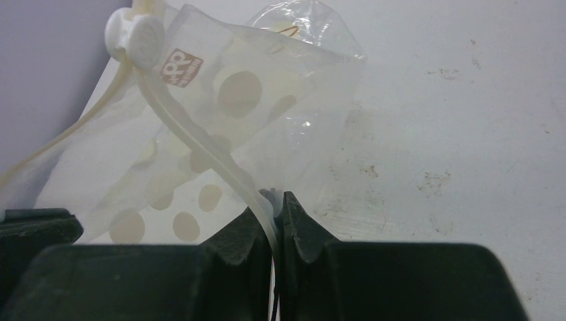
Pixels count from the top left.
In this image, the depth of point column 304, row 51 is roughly 27.4 cm.
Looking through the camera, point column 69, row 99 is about 53.0 cm away.
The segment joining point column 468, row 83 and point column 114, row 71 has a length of 58.6 cm.
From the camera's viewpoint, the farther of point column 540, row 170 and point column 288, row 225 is point column 540, row 170.
